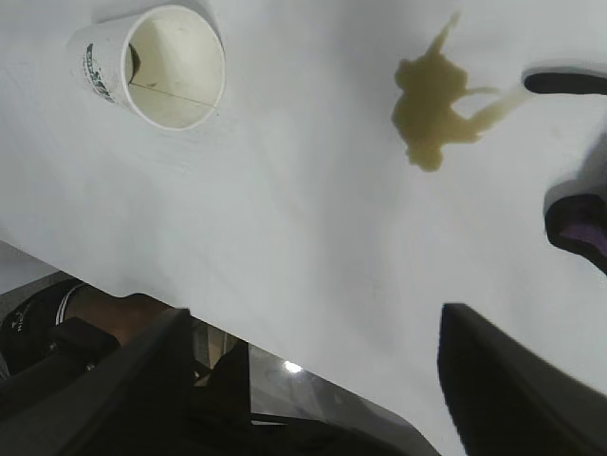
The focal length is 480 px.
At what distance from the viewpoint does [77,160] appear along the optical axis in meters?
0.500

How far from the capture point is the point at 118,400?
0.083 m

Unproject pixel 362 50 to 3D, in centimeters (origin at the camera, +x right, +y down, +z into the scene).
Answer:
(3.6, -10.6, 30.9)

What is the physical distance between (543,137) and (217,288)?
30.0 centimetres

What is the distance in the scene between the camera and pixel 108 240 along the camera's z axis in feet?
1.701

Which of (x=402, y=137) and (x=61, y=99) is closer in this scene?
(x=402, y=137)

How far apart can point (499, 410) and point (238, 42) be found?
12.64 inches

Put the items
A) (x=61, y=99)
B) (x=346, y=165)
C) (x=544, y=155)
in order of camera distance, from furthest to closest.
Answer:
1. (x=61, y=99)
2. (x=346, y=165)
3. (x=544, y=155)

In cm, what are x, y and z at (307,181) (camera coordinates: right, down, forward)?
(0.1, -2.7, 36.1)

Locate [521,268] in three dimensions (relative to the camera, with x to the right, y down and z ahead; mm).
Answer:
(132, 31, 300)

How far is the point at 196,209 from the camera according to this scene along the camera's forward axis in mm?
432

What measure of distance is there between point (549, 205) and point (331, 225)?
0.481 feet

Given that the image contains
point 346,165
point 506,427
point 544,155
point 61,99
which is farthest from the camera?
point 61,99

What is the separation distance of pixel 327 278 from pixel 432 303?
0.273 feet

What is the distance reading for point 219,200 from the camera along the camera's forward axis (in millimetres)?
414

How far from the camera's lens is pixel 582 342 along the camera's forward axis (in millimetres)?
295

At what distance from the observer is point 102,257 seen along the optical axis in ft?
1.752

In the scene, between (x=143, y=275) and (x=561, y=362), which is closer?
(x=561, y=362)

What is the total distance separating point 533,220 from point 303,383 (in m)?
0.251

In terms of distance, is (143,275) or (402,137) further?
(143,275)

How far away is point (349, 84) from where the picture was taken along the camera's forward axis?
321mm

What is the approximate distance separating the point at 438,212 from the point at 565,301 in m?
0.090

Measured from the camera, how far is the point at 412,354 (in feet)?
1.192
